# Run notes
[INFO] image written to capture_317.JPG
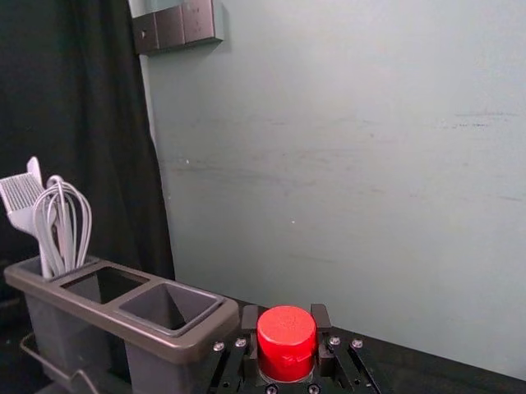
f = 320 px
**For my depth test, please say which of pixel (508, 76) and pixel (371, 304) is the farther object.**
pixel (371, 304)

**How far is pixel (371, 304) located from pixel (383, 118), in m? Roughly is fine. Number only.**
0.41

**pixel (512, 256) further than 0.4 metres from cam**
Yes.

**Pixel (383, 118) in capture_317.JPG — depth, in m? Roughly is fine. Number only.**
0.63

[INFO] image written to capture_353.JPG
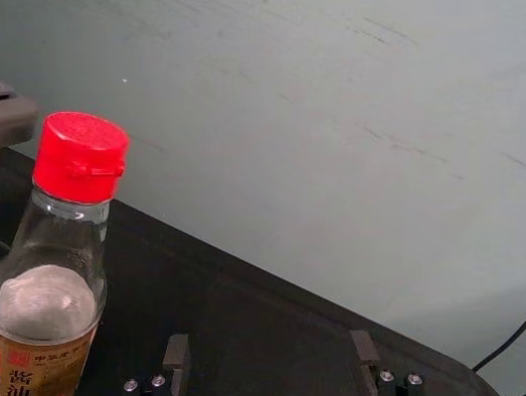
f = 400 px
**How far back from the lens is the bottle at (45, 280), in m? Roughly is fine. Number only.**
0.15

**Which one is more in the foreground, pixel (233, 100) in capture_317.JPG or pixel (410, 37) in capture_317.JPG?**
pixel (410, 37) in capture_317.JPG

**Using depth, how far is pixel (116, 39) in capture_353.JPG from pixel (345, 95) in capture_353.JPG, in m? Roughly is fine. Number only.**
0.39

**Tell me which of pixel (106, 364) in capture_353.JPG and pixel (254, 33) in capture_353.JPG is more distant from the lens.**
pixel (254, 33) in capture_353.JPG

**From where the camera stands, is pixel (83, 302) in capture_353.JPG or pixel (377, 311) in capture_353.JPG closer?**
pixel (83, 302) in capture_353.JPG

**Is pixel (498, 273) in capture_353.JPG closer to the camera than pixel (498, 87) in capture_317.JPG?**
No.

